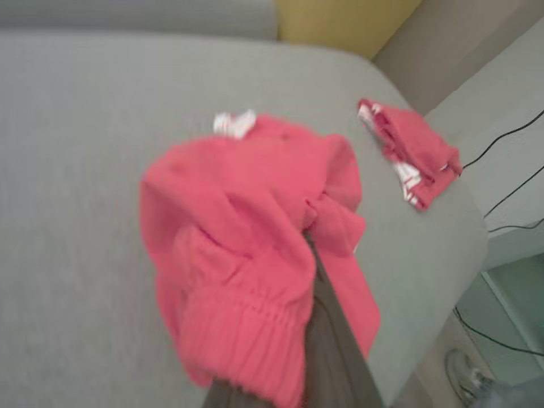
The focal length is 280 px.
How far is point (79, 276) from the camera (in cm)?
18.5
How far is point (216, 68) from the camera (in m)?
0.362
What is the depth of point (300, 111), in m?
0.396
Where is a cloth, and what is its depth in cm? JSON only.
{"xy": [422, 157], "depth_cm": 43.3}
